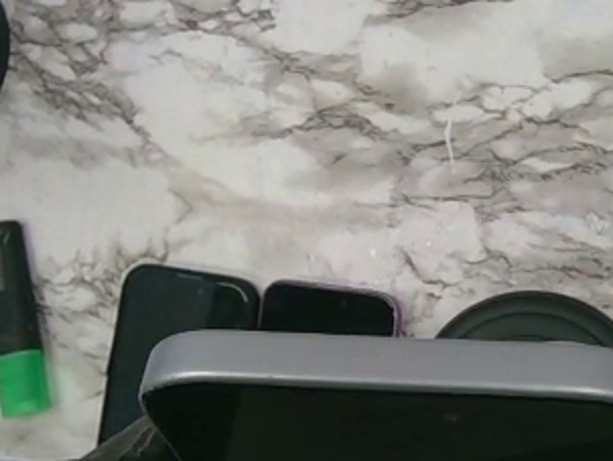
Please tell me whether the spot at pixel (475, 417) or the spot at pixel (449, 309) is farther from the camera.
Answer:
The spot at pixel (449, 309)
What distance separates the spot at pixel (313, 362) from the camera, in cm?
Answer:
9.9 cm
Estimate the true distance between the spot at pixel (449, 309) and the spot at pixel (467, 254). Answer in cm.
Answer:
2.8 cm
